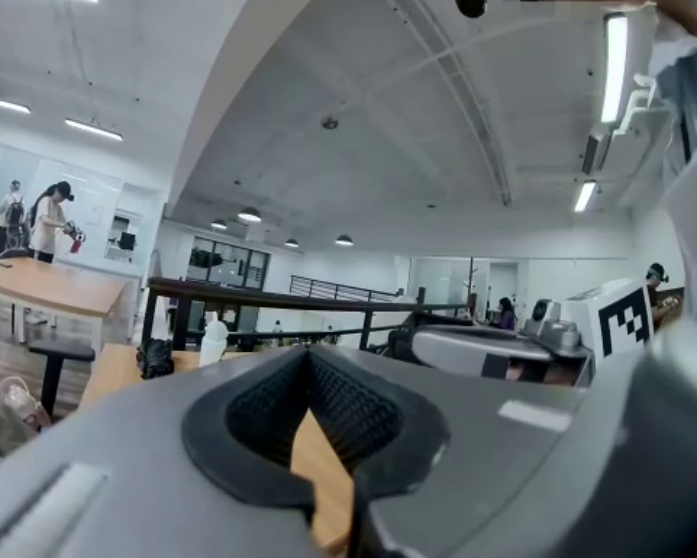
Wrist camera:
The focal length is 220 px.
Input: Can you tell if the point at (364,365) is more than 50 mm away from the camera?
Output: Yep
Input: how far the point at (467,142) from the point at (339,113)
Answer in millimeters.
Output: roughly 2139 mm
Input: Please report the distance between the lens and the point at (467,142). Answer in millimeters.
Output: 3008 mm.
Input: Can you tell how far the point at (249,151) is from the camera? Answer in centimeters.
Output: The camera is 347.8 cm from the point at (249,151).
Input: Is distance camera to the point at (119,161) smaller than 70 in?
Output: Nope
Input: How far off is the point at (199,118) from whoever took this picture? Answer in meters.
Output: Looks like 1.106 m.
